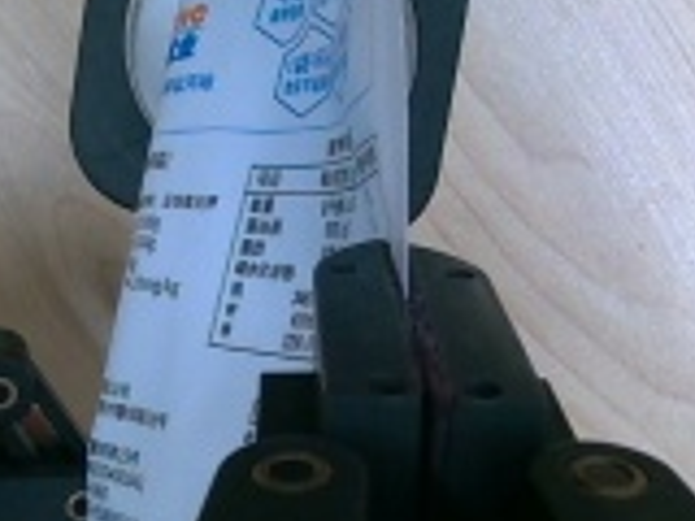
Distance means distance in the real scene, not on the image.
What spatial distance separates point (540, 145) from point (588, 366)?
2.62 inches

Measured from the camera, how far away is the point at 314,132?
0.432 ft

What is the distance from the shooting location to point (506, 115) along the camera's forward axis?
0.27 m

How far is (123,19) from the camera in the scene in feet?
0.59

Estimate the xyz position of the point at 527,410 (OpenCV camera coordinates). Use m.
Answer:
(0.015, 0.013, 0.080)

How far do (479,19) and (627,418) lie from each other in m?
0.12

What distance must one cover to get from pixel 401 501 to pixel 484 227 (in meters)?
0.20

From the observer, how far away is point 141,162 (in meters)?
0.18

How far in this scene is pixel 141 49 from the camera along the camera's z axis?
18.2 cm

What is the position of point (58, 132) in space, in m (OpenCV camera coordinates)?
(-0.080, -0.035, 0.261)

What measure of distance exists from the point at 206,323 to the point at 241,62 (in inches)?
1.50

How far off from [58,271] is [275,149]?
146 mm

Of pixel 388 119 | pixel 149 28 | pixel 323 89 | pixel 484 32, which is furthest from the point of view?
pixel 484 32

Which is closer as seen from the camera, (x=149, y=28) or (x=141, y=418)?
(x=141, y=418)

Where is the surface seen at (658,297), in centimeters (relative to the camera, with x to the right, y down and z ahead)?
(9.1, 1.1, 28.1)

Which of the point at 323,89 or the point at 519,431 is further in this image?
the point at 323,89

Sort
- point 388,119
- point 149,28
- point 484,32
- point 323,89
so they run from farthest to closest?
point 484,32, point 149,28, point 323,89, point 388,119

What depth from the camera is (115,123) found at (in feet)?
0.60

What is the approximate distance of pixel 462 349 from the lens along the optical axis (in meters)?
0.09

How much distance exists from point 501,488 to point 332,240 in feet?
0.16

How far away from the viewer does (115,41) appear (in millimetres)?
181

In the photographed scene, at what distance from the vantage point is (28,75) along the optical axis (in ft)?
0.85

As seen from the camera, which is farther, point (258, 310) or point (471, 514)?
point (258, 310)
